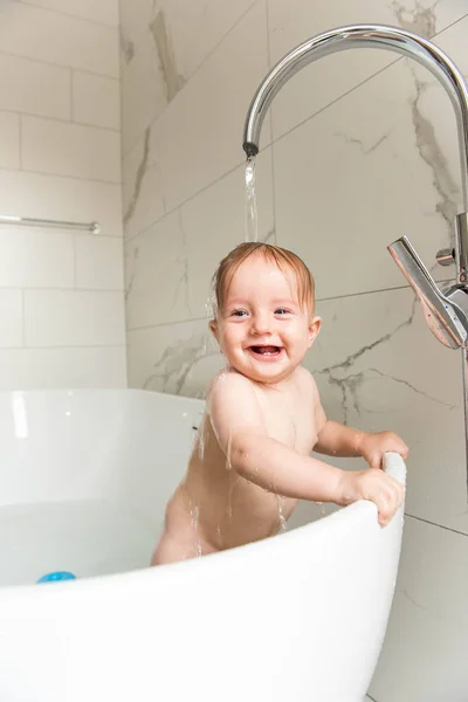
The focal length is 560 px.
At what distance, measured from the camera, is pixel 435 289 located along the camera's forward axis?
57 centimetres

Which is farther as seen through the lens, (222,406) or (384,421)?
(384,421)

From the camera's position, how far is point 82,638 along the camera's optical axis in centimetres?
33

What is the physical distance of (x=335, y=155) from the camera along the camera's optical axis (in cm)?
97

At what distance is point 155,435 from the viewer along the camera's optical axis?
1438mm

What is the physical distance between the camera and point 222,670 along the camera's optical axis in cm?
38

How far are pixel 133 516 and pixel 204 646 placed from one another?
109 centimetres

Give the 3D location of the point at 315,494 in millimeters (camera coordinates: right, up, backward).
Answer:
(80, -140, -545)

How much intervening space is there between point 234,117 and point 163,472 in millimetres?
872

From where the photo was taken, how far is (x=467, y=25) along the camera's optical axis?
28.4 inches

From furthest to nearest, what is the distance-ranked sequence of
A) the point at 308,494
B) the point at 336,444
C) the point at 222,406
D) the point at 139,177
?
the point at 139,177, the point at 336,444, the point at 222,406, the point at 308,494

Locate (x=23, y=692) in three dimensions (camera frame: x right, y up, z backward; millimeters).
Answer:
(-122, -198, -324)

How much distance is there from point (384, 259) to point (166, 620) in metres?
0.65

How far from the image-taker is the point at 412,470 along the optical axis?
81 cm

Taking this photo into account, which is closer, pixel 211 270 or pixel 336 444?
pixel 336 444

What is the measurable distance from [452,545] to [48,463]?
1.18 metres

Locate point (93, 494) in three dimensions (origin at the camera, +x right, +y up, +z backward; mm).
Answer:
(-396, -402, -1564)

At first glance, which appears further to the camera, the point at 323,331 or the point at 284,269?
the point at 323,331

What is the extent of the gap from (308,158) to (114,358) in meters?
1.26

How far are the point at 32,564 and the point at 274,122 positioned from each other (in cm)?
107

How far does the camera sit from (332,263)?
0.97 meters

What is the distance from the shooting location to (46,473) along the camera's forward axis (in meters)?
1.58

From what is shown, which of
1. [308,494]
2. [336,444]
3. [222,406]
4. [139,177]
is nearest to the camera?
[308,494]
